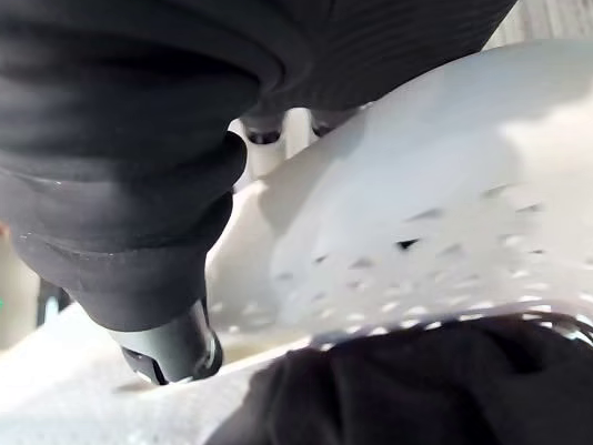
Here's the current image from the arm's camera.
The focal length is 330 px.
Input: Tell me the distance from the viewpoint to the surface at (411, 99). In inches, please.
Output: around 2.6 in
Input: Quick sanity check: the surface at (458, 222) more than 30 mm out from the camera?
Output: yes
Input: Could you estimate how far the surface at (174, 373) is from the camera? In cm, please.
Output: around 7.8 cm
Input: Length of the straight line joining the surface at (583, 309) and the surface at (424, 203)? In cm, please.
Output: around 4.5 cm
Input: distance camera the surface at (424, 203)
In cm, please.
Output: around 7.3 cm
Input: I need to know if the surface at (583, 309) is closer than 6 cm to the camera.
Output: no
